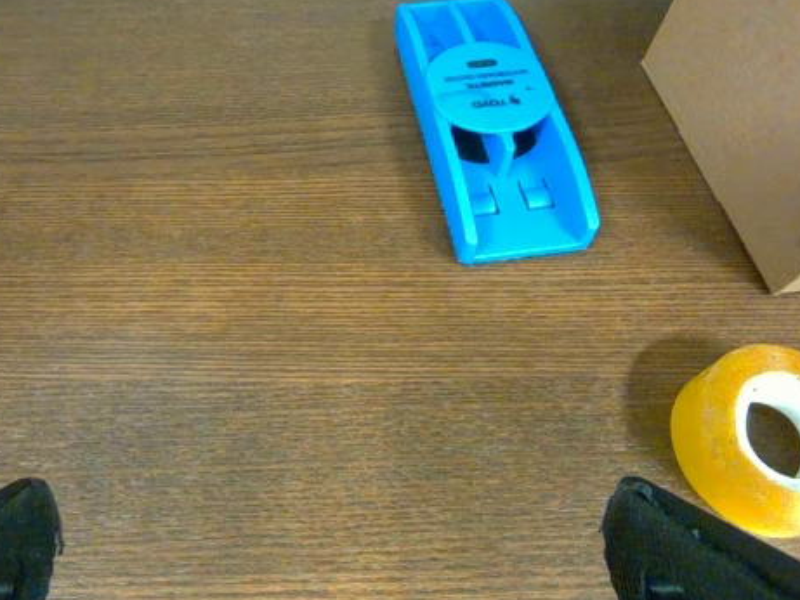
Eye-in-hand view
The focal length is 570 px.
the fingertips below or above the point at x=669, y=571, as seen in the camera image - Above.
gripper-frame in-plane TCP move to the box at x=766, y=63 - Right: 6.0in, up: 2.5in.
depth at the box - 7.7in.
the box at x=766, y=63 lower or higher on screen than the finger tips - Higher.
